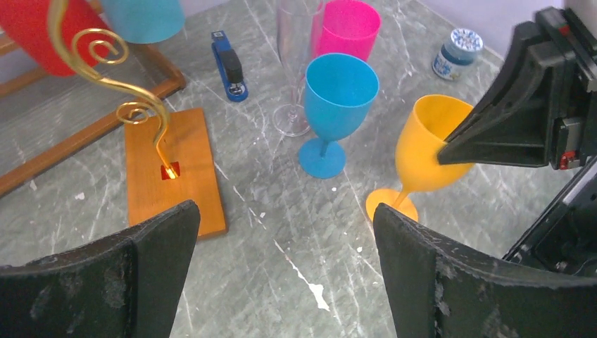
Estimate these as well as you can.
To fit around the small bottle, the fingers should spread 0.061m.
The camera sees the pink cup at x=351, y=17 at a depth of 0.429m.
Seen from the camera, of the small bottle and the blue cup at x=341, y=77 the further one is the small bottle.
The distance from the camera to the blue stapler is 0.502m.
